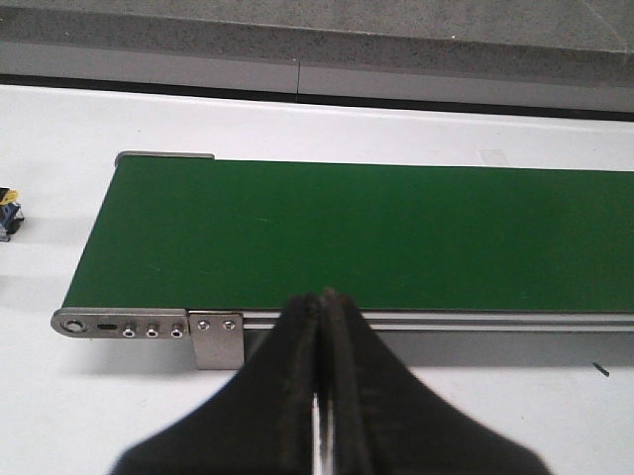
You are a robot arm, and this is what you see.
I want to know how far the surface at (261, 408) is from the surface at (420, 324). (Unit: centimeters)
They're about 26.8 cm apart.
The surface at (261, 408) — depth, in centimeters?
It's about 7.1 cm away.
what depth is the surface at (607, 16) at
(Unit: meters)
The camera is 0.622 m from the surface at (607, 16).
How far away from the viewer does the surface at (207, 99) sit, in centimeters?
About 59.4 cm.
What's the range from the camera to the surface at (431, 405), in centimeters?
I'd say 7.2 cm.
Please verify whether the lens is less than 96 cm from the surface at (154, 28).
Yes
